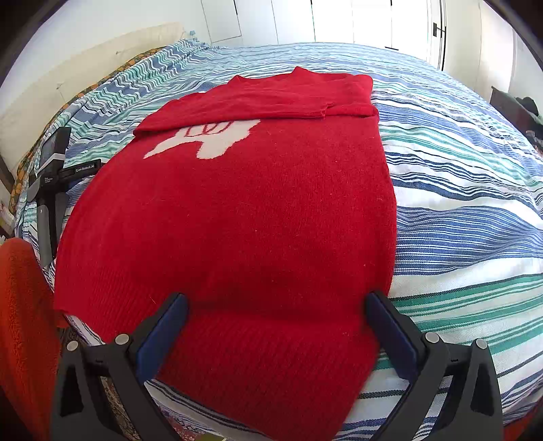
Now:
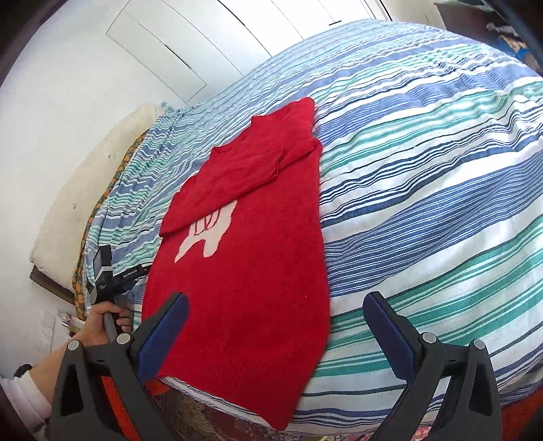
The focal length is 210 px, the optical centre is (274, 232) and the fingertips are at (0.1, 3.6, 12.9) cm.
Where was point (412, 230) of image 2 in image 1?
[481, 229]
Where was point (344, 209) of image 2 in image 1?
[415, 177]
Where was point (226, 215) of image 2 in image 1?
[242, 127]
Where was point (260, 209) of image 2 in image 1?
[298, 136]
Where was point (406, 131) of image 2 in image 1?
[463, 151]
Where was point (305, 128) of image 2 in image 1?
[365, 94]
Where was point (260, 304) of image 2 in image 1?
[295, 248]
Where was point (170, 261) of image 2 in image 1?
[138, 157]
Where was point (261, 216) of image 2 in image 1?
[300, 142]
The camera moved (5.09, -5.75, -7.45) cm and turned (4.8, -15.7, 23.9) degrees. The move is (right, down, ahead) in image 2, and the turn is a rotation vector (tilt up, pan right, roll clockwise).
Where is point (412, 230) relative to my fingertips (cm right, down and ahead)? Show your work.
Same point in image 1: (481, 229)
Lens distortion: too large to triangulate
Depth by eye ≈ 12.9 cm
Right of the camera ≈ 10.2 cm
Down from the camera ≈ -0.2 cm
From the fingertips = (right, down, depth) − fingertips = (10.2, -0.2, 12.9) − (0.1, 3.6, 12.9) = (10.1, -3.8, 0.0) cm
Between the fingers? no
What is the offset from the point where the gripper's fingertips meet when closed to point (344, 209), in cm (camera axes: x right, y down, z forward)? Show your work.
Same point in image 1: (415, 177)
Lens distortion: too large to triangulate
Depth by eye ≈ 17.9 cm
Right of the camera ≈ 6.3 cm
Down from the camera ≈ -2.1 cm
From the fingertips = (right, down, depth) − fingertips = (6.3, -2.1, 17.9) − (0.1, 3.6, 12.9) = (6.2, -5.7, 5.0) cm
Between the fingers? no
